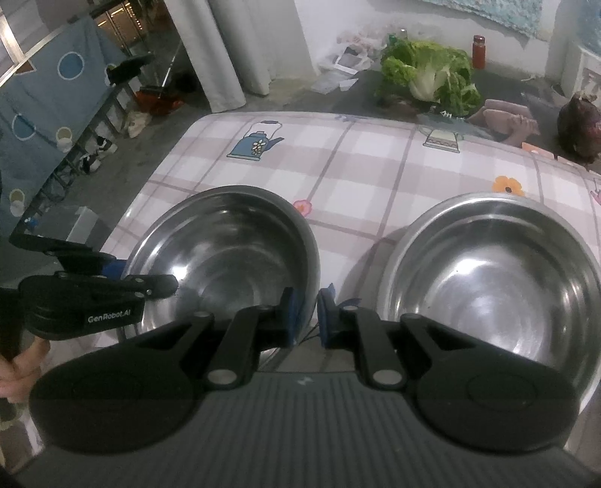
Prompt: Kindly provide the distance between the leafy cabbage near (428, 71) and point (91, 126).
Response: 2.290 meters

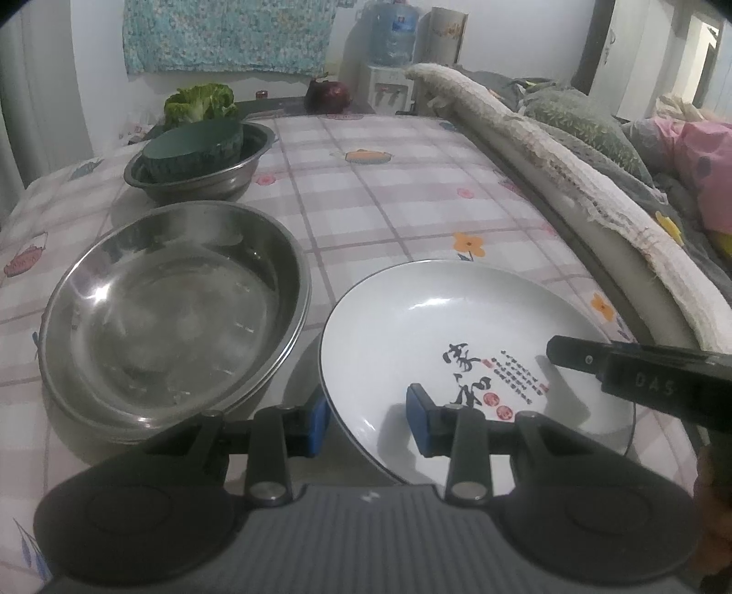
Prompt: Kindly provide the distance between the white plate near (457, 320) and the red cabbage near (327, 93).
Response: 0.599 meters

